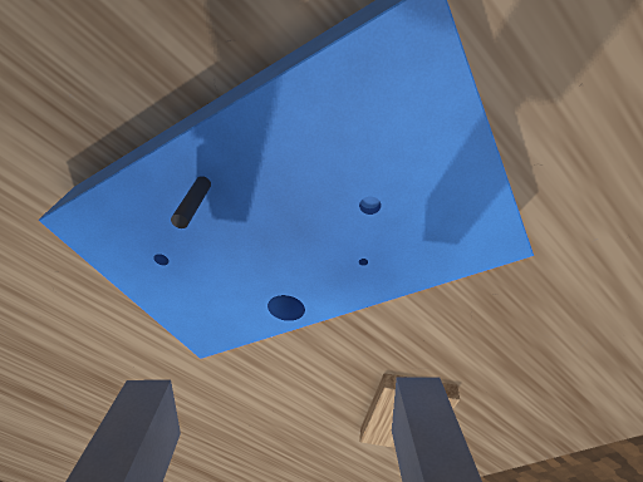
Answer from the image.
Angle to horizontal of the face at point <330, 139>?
0°.
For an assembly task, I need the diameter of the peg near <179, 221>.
0.6 cm.
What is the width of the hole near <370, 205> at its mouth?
0.9 cm.
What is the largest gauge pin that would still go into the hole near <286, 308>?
1.9 cm.
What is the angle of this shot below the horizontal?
51°.
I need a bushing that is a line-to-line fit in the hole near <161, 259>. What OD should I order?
0.7 cm.
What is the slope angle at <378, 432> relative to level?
0°.
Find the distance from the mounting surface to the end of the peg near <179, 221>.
2.6 cm.
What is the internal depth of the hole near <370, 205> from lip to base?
0.4 cm.
